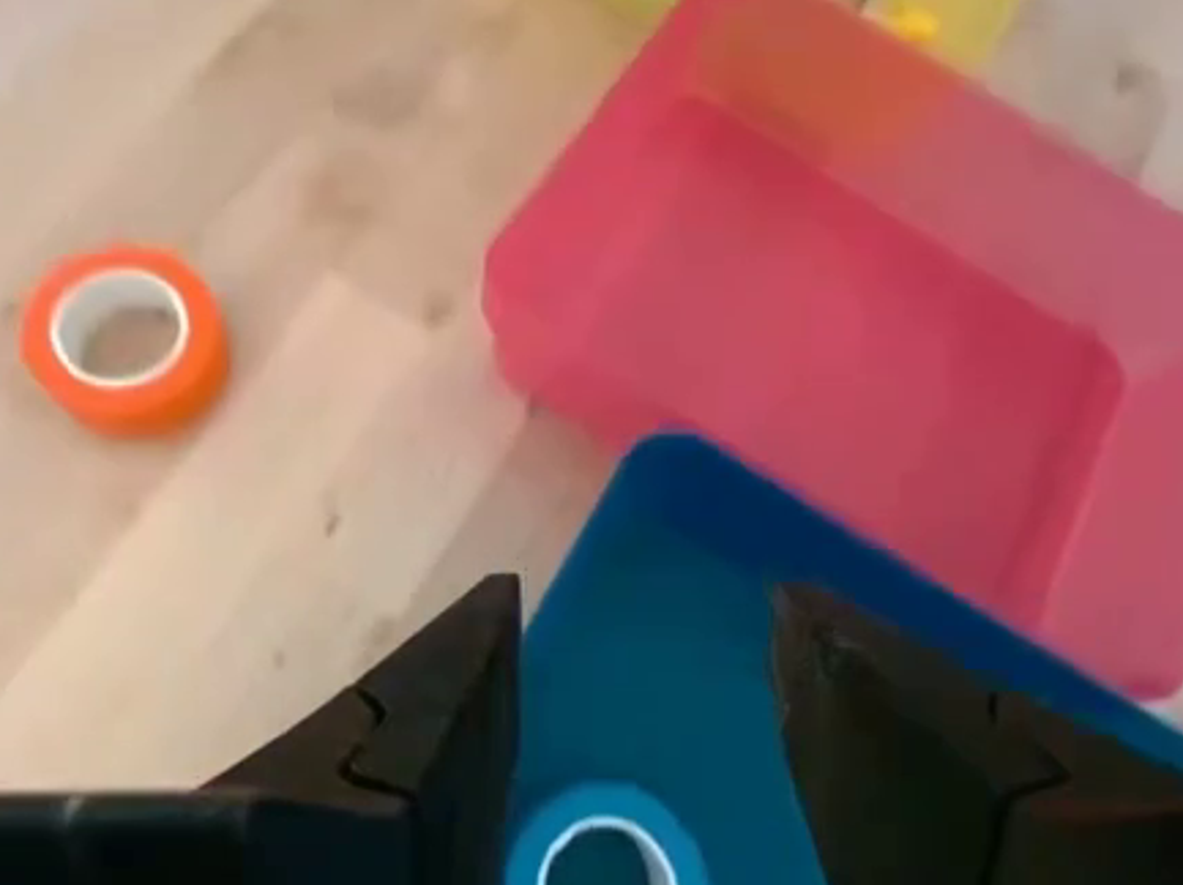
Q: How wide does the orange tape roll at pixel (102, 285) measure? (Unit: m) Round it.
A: 0.06 meters
